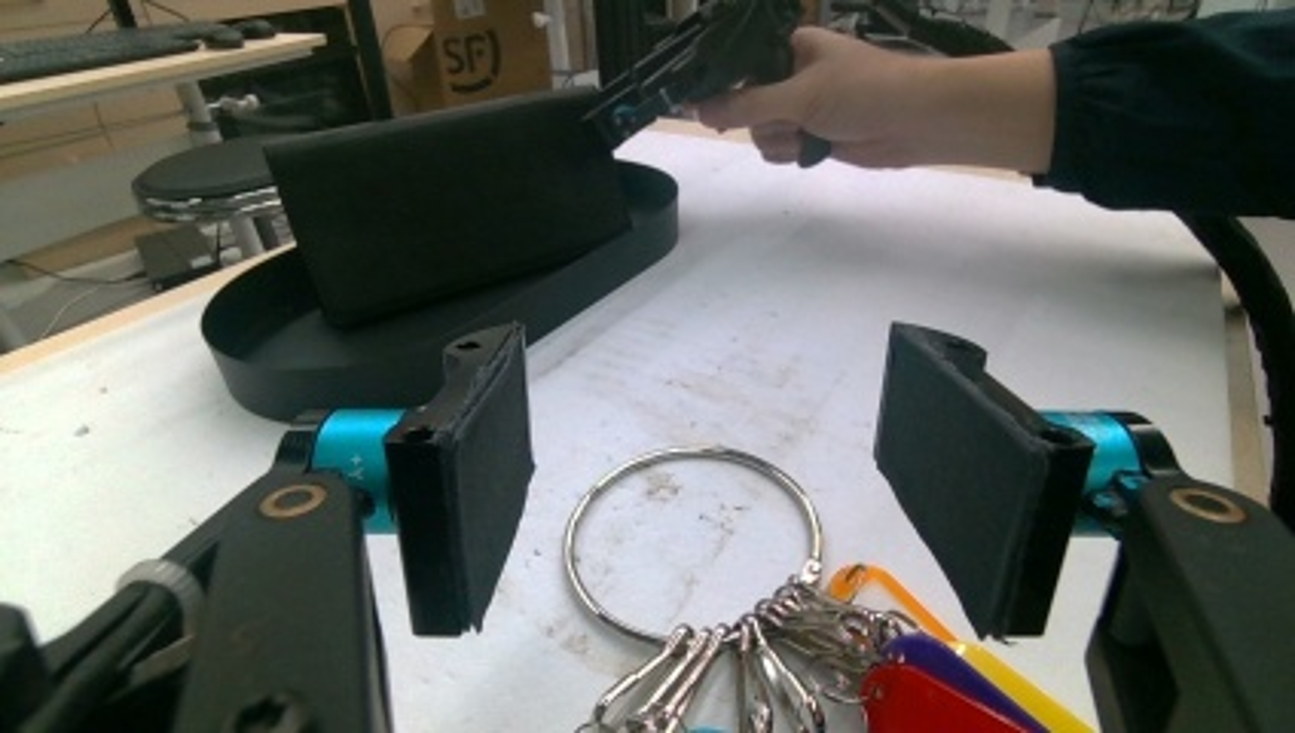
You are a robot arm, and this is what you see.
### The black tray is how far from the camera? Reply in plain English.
Looking through the camera, the black tray is about 27.1 cm away.

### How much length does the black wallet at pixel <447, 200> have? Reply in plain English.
The span of the black wallet at pixel <447, 200> along its longest direction is 18.6 cm.

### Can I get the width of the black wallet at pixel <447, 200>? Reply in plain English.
For the black wallet at pixel <447, 200>, the width is 10.0 cm.

